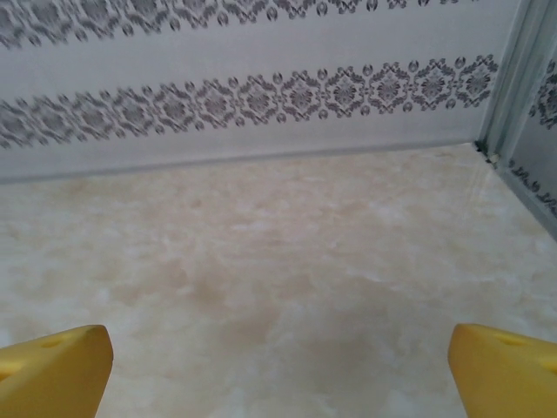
1. distance camera the spot at (322, 112)
I need it in millimeters. Tell me briefly.
Roughly 486 mm.
2. How far is the spot at (337, 388) away from the spot at (322, 112)? I need it in millimeters. Tell me briefly.
Around 362 mm, point to point.
3. Estimate, in the real 3D scene, the distance from the spot at (361, 90) to the spot at (365, 193). I need it in millimeters. Tell me briefly.
Estimated: 156 mm.
4. At what distance from the camera does the spot at (422, 362) appear? I need it in millimeters. Tell me briefly.
Roughly 252 mm from the viewpoint.
5. Tell me the distance between the camera and the spot at (337, 388). I need it in millimeters. Tell me briefly.
243 mm from the camera.
6. The spot at (422, 362) to the spot at (77, 124), how far? I need it in millimeters. Tell me briefly.
That's roughly 523 mm.
